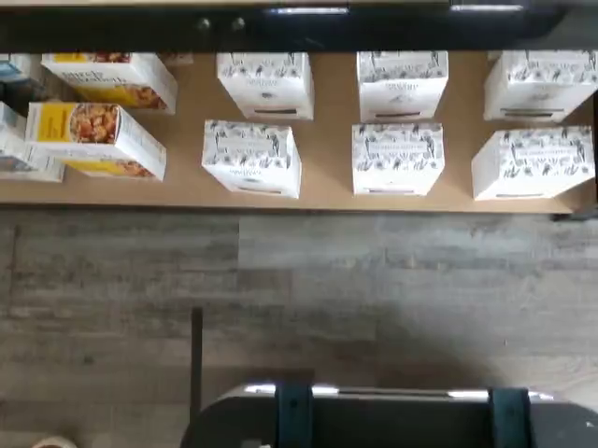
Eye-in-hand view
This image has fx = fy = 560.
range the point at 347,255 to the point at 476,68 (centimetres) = 38.5
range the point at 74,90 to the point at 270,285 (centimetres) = 46.6
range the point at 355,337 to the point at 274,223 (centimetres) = 25.0
